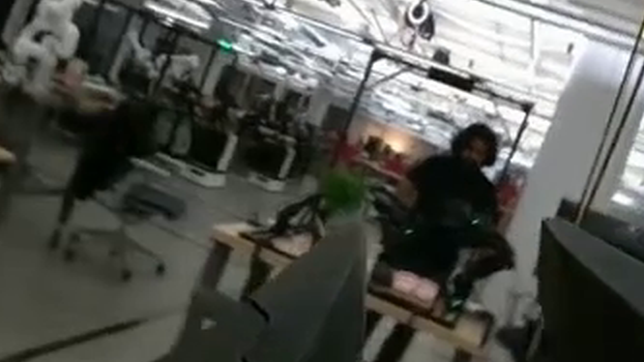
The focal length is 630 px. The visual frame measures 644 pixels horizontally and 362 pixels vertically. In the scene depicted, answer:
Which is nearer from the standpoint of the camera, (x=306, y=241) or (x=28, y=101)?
(x=306, y=241)

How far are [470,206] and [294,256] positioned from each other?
995 millimetres

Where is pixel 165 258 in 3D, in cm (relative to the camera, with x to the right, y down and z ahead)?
(-111.3, 54.9, 470.7)

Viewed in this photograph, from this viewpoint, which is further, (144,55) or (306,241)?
(144,55)

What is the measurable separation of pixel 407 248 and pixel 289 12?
3.171m

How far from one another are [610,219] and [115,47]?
4487mm

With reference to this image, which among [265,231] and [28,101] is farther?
[28,101]

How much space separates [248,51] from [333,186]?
313.2cm

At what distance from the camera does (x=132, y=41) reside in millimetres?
5619

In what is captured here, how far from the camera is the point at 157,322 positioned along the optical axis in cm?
363.6

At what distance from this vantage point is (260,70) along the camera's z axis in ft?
18.434

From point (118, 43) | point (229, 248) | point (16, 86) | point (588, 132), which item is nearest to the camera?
point (229, 248)

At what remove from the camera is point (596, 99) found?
4.534 meters

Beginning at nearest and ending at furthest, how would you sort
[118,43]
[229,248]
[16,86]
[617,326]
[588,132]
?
[617,326] → [229,248] → [16,86] → [588,132] → [118,43]

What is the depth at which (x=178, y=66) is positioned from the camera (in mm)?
5615

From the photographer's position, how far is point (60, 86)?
12.828 ft

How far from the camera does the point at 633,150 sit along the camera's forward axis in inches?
192.45

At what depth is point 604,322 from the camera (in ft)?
0.253

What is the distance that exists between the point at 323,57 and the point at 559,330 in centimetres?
559.9

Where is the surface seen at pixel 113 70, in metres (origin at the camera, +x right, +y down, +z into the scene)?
(-1.809, -0.973, 5.633)

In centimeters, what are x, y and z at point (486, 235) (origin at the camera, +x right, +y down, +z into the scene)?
(80.1, 26.2, 299.6)

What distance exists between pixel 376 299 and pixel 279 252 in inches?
17.75

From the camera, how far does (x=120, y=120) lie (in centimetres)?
410.5
